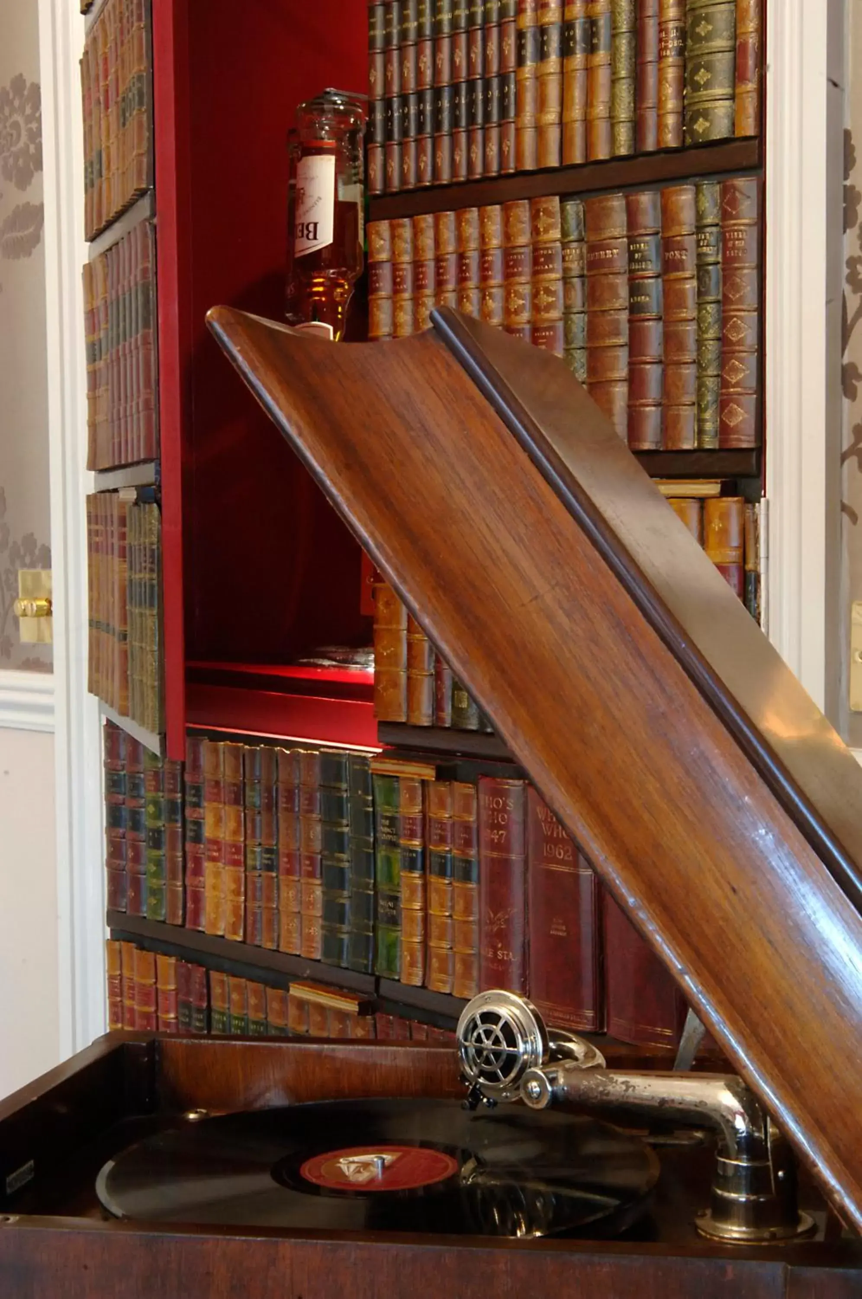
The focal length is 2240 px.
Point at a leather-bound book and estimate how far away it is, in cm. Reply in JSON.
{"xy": [739, 312], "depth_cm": 160.3}
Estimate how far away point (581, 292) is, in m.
1.674
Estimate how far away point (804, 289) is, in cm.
158.3
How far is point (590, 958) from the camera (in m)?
1.669
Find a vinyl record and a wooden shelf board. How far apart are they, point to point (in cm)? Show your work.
Vinyl record: pixel (388, 1171), depth ≈ 115.0 cm
Wooden shelf board: pixel (575, 178), depth ≈ 168.0 cm
Gap in the image plane ≈ 63.3 cm
Depth gap = 168.0 - 115.0 = 53.0 cm
Straight-line distance = sqrt(gap in the image plane^2 + depth gap^2) = sqrt(63.3^2 + 53.0^2) = 82.6 cm
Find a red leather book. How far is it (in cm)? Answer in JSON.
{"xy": [561, 924], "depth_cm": 168.4}
